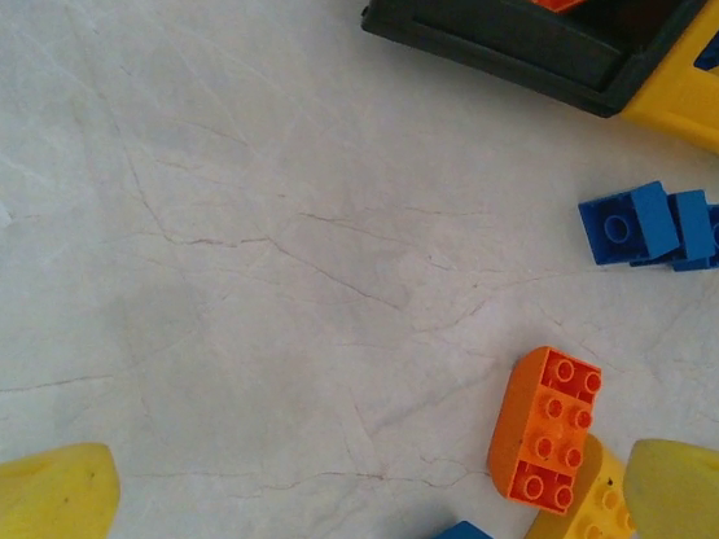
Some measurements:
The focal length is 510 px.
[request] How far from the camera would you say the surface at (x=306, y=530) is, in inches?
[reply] The surface at (x=306, y=530) appears at a camera distance of 7.4 inches.
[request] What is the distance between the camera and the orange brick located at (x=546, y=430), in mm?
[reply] The orange brick located at (x=546, y=430) has a depth from the camera of 205 millimeters.
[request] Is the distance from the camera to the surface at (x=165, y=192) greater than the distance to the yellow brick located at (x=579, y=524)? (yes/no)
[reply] no
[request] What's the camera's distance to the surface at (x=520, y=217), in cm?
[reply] The depth of the surface at (x=520, y=217) is 23.3 centimeters.
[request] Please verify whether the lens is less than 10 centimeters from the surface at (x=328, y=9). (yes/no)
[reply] no
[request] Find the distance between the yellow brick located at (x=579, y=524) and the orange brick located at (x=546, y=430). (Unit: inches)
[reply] The real-world distance between the yellow brick located at (x=579, y=524) and the orange brick located at (x=546, y=430) is approximately 1.7 inches.
